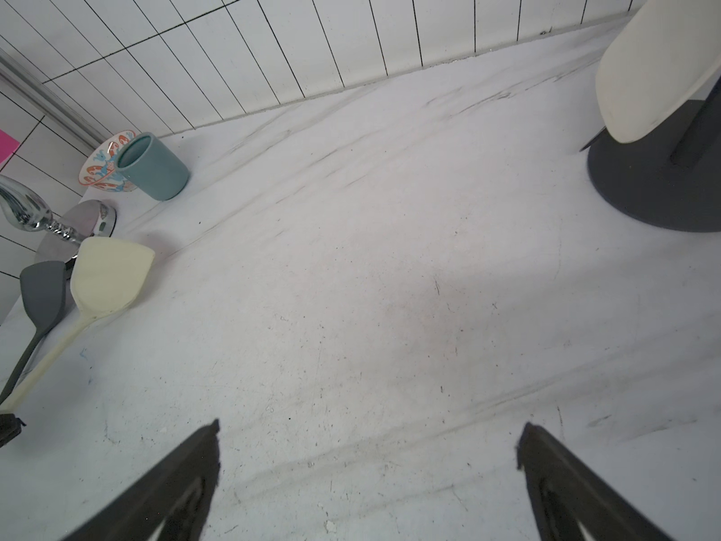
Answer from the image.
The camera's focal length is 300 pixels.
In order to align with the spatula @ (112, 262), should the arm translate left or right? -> left
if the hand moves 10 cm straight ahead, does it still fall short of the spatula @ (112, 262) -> yes
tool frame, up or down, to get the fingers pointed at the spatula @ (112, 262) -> down
